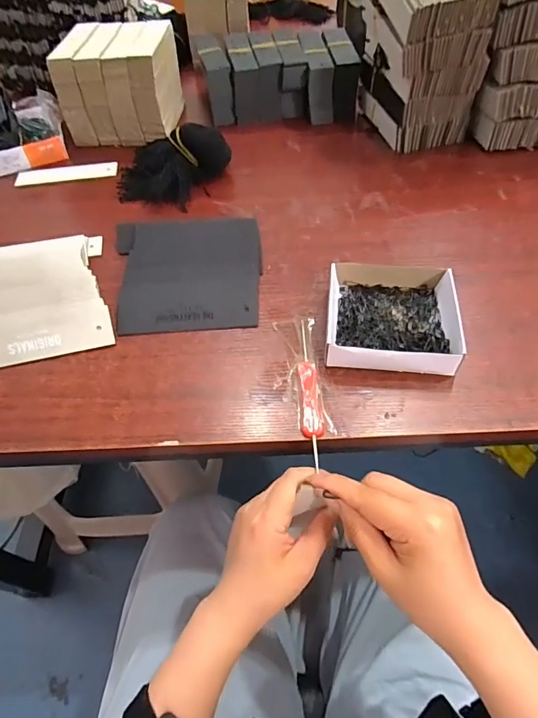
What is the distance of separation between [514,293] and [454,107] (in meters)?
0.28

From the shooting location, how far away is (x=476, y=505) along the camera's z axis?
1.05 metres

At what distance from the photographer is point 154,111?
572mm

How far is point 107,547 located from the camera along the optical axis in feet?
3.16

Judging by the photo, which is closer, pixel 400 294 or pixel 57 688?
pixel 400 294

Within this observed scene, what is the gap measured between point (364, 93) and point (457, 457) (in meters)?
0.85

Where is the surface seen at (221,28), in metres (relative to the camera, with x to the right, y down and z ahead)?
(-0.079, -0.549, 0.718)

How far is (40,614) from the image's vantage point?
0.91m

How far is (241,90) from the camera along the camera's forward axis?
59.2cm

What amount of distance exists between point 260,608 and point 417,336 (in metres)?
0.23

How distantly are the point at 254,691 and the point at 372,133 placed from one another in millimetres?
672

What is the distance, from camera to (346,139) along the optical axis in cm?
59.9

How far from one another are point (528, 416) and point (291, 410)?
0.571 feet

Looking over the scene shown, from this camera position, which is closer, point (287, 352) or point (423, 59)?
point (287, 352)

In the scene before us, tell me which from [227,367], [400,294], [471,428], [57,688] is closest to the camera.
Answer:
[471,428]

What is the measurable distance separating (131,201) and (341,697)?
57.6 cm

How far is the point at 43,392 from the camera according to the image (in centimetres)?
34.9

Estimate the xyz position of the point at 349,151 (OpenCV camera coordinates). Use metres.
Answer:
(0.107, -0.274, 0.573)

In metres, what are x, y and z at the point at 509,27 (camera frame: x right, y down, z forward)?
(0.256, -0.351, 0.459)

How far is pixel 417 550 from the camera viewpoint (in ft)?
0.77

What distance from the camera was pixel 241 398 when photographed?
34.1 cm

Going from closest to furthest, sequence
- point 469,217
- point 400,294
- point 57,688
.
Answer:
point 400,294
point 469,217
point 57,688

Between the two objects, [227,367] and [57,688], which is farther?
[57,688]
